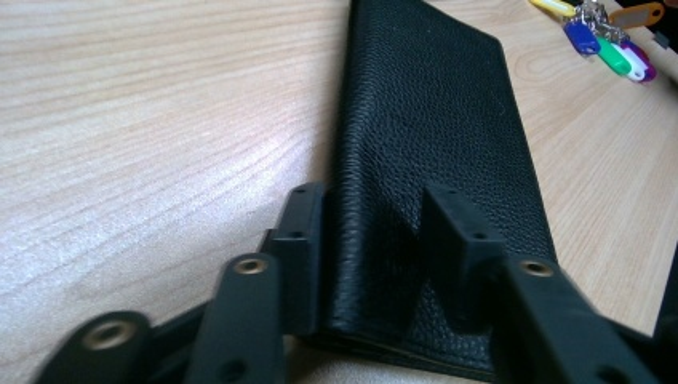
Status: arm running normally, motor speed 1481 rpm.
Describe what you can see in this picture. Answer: A black, flat folded item with a pebbled, leather-like surface lies on a light wood-grain table, between the two dark fingers of a gripper. In the top right corner there is a bunch of keys with colourful plastic parts, including blue, green, white and purple ones.
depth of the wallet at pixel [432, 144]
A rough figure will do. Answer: 6 inches
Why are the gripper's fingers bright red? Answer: They aren't red; they're black.
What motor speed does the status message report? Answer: 1481 rpm
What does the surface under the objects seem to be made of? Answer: Wood, or a wood-look laminate
